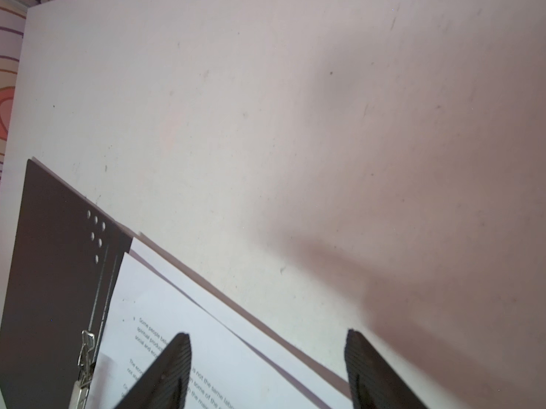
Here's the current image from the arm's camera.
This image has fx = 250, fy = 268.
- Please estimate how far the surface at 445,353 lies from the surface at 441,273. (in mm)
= 27
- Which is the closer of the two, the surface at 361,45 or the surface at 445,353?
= surface at 445,353
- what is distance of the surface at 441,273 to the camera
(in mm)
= 93
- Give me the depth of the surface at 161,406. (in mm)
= 68
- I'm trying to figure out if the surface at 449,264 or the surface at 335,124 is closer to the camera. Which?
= surface at 449,264
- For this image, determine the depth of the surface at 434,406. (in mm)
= 92
